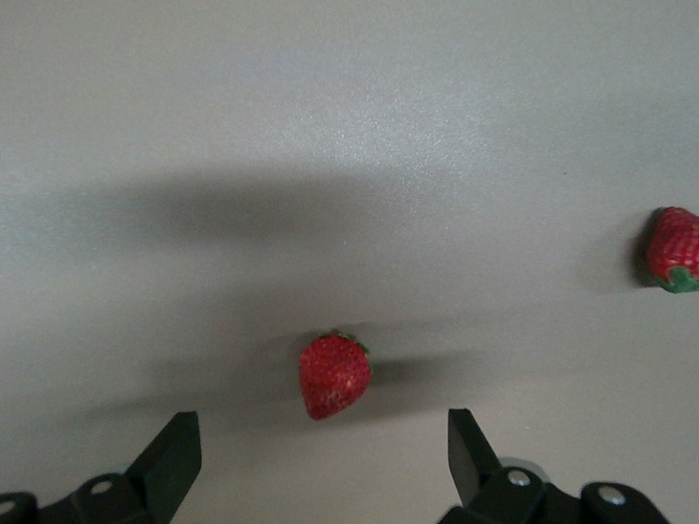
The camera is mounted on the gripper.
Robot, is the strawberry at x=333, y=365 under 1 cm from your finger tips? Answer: No.
